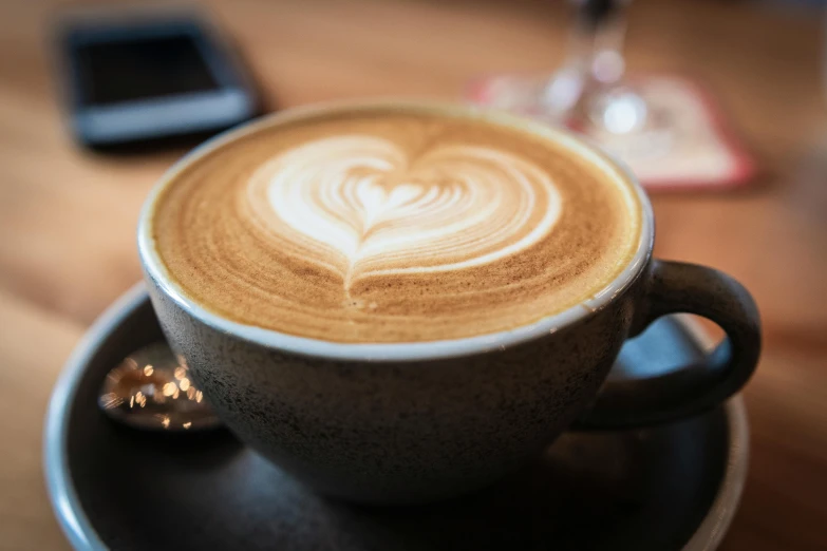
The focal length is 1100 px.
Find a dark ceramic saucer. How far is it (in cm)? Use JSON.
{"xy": [288, 514], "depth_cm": 23.0}
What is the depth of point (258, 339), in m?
0.194
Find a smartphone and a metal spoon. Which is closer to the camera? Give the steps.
Smartphone: at (149, 75), depth ≈ 41.2 cm
Metal spoon: at (155, 393), depth ≈ 25.5 cm
Depths: 25.5 < 41.2
Answer: metal spoon
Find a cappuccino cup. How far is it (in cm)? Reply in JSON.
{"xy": [420, 296], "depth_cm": 20.7}
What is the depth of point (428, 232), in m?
0.227
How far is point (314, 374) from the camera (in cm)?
19.2
